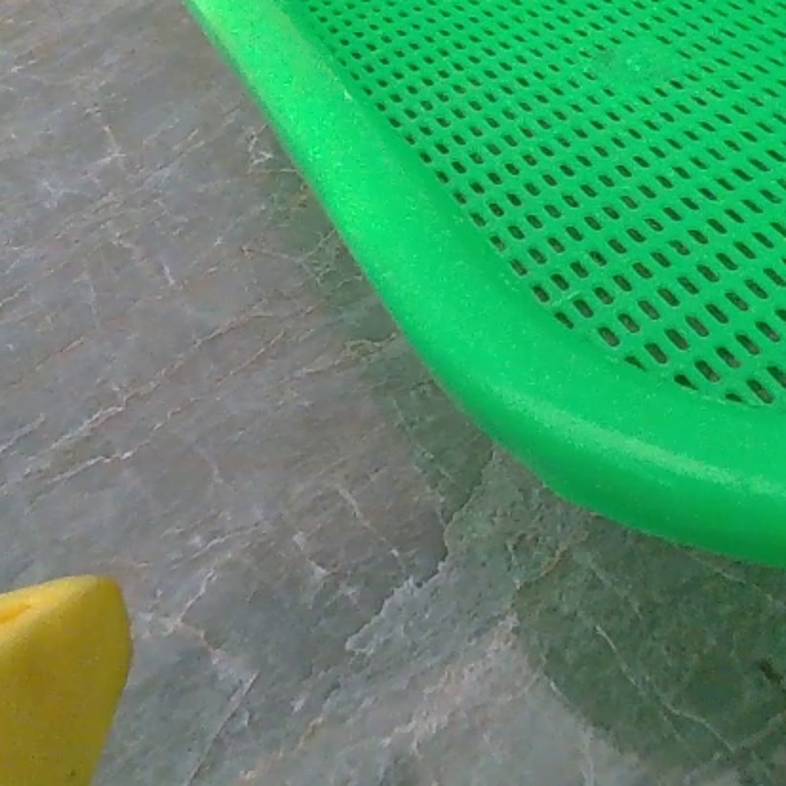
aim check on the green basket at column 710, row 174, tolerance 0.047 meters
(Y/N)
N
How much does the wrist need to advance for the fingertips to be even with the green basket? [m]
About 0.155 meters along the axis.
